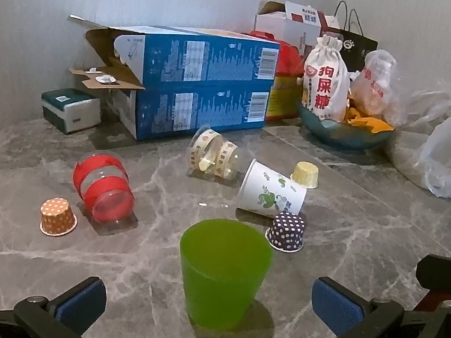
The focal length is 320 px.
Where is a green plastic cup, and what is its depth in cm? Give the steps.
Pixel: (223, 273)
Opposite edges: (182, 277), (268, 271)
Apparent size = sqrt((268 - 182)^2 + (277 - 271)^2) = 86 px
Real size ≈ 6.5 cm
Depth = focal length * real size / apparent size = 320 * 6.5 / 86 = 24.2 cm
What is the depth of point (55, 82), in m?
0.64
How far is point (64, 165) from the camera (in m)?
0.48
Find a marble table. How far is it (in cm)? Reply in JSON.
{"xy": [358, 245], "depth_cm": 38.4}
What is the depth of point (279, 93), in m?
0.69
